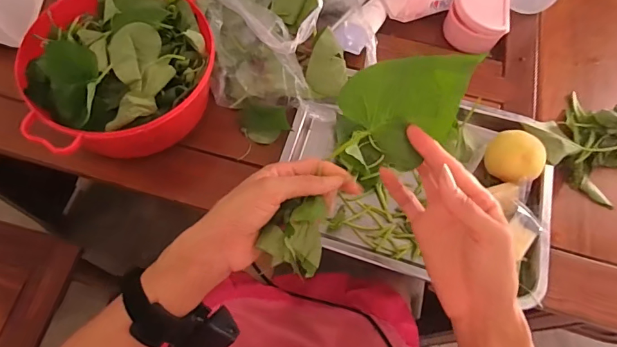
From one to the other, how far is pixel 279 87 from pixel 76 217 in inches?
36.95

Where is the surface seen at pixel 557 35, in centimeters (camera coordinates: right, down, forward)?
(35.9, -20.2, 64.9)

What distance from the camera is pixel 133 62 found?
17.58 inches

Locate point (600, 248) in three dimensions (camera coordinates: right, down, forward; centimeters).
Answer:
(33.0, 8.4, 51.9)

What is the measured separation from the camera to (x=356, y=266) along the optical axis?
0.721 meters

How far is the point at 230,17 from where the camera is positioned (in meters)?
0.574

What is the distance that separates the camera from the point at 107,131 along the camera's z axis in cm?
42.8

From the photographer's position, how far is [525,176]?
0.501m

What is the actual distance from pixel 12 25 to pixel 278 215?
0.481 meters

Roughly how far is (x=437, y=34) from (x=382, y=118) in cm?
38.5

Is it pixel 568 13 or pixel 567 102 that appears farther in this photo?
pixel 568 13

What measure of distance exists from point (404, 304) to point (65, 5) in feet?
2.034

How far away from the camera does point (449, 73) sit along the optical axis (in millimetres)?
345

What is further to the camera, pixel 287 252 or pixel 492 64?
pixel 492 64

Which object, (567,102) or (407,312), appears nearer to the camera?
(567,102)

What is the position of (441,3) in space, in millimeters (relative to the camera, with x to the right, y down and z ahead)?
(197, -255, 652)

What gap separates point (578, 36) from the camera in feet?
2.129

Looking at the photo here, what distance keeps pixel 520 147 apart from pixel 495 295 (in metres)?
0.226

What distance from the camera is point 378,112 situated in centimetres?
36.5

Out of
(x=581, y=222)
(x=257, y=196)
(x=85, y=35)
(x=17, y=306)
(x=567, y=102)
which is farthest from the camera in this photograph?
(x=17, y=306)

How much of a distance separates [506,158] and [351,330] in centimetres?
35.5

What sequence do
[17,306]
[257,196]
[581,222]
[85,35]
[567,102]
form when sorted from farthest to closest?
[17,306], [567,102], [581,222], [85,35], [257,196]

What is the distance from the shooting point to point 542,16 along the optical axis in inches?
26.26
